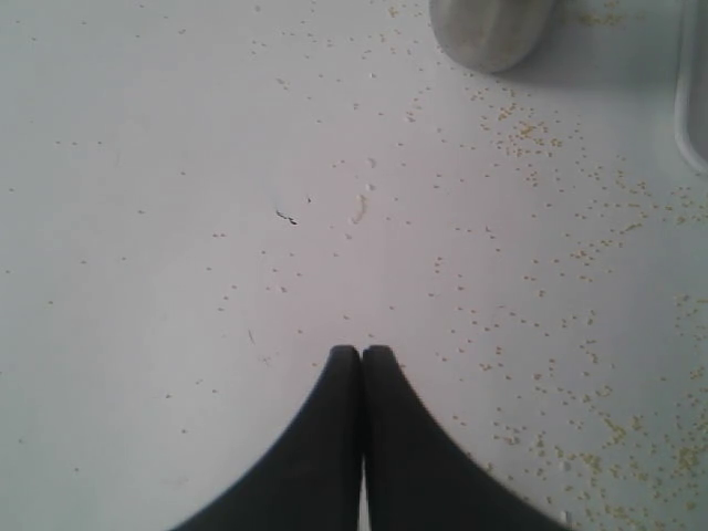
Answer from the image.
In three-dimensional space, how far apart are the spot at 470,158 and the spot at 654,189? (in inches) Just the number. 4.2
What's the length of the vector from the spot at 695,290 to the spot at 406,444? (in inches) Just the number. 11.2
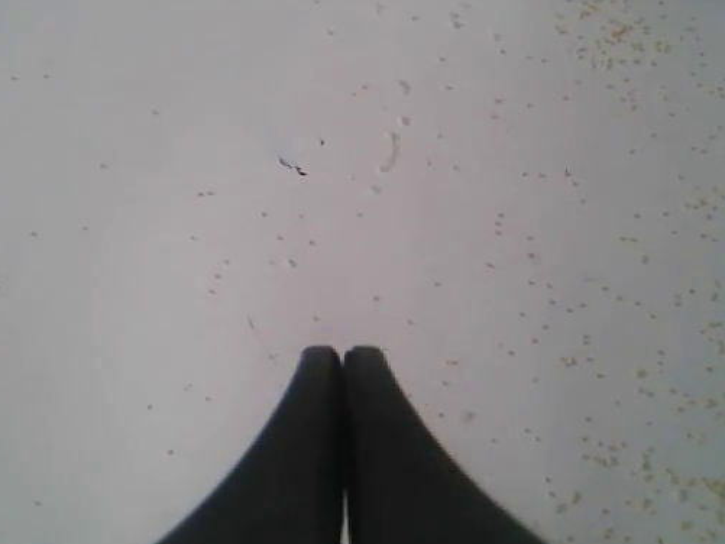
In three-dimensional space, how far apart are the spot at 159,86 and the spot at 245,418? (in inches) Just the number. 6.1
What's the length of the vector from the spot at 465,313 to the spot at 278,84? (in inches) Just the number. 5.1
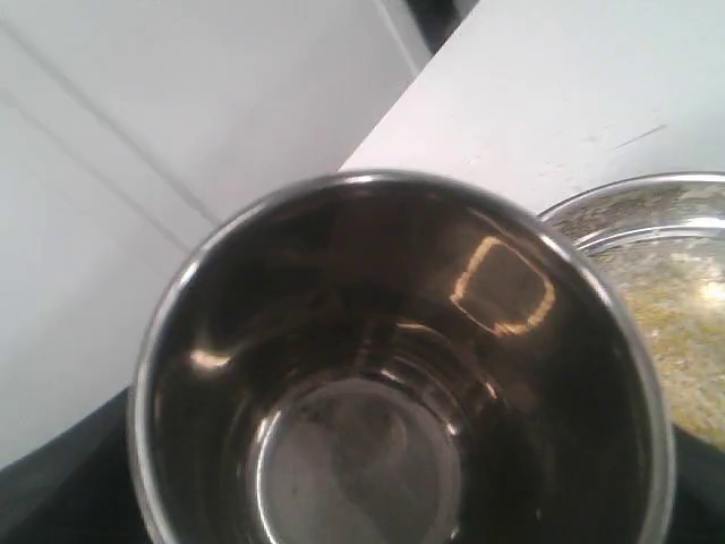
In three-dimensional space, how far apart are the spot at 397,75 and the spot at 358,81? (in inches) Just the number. 4.0
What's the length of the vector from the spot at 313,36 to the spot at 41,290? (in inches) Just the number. 23.1
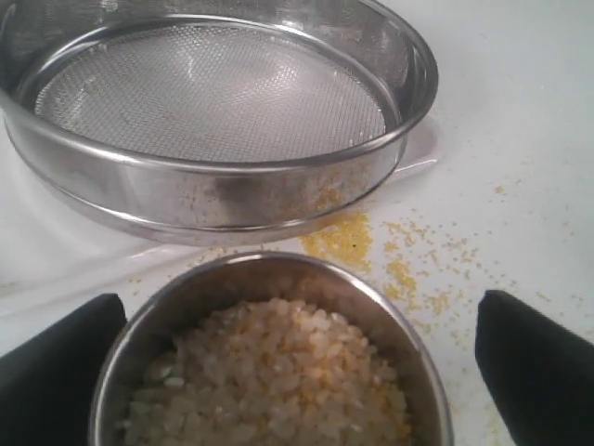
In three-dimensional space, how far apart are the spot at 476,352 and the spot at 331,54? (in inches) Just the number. 8.9
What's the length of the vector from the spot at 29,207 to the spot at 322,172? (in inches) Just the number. 5.3
